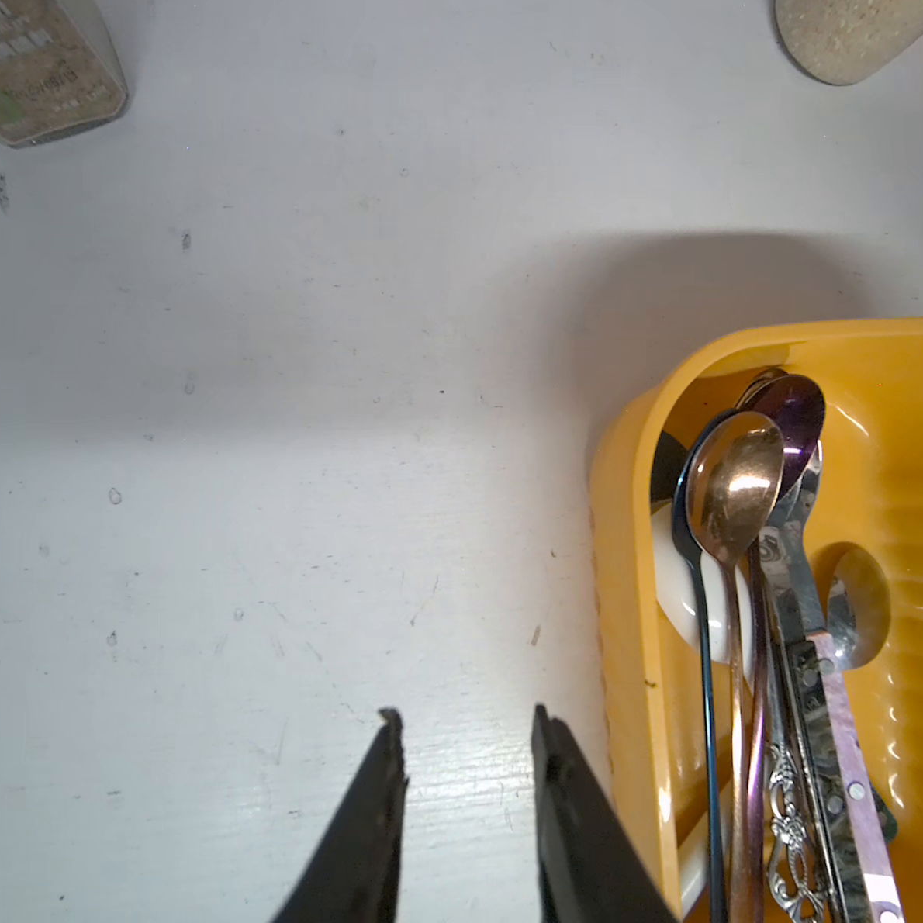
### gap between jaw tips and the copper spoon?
5.7 inches

